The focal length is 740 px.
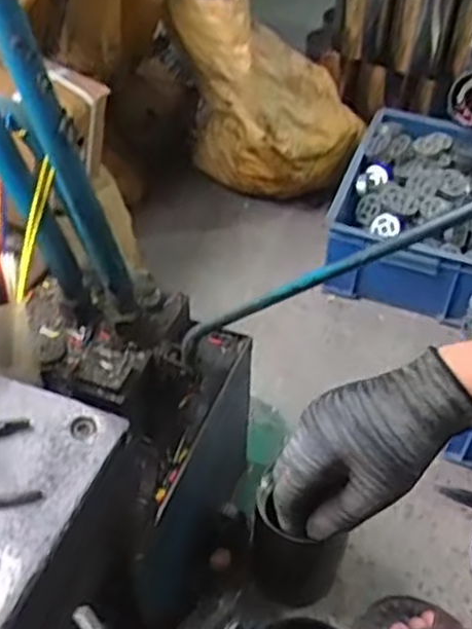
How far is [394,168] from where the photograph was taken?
144.1 centimetres

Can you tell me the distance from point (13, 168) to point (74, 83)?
1.868ft

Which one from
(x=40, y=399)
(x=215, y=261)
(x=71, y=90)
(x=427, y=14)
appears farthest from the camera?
(x=427, y=14)

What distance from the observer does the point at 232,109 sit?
4.562ft

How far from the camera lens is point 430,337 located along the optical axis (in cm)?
133.1

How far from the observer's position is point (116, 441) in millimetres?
566

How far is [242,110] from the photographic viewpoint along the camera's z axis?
4.413ft

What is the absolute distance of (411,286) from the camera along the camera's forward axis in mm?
1278

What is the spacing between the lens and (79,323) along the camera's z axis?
2.530ft

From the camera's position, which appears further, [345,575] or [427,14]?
[427,14]

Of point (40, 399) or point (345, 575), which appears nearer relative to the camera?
point (40, 399)

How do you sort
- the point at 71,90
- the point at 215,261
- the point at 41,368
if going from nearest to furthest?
the point at 41,368 < the point at 71,90 < the point at 215,261

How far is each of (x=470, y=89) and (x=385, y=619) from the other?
1.08 metres

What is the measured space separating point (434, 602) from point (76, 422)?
1.979 ft

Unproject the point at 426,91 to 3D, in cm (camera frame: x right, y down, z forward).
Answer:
(43.1, -49.5, 173.0)

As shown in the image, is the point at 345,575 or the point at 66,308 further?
the point at 345,575

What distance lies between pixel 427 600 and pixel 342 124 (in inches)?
37.49

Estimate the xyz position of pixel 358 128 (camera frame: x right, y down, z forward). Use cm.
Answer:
(25.2, -37.3, 156.4)

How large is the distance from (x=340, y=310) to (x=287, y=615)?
1.882ft

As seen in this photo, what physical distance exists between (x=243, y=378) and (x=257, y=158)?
60.7 cm

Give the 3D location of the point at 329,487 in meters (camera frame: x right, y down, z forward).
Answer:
(0.062, 0.115, 0.483)

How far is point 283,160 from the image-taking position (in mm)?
1398

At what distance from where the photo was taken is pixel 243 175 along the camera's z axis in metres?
1.50
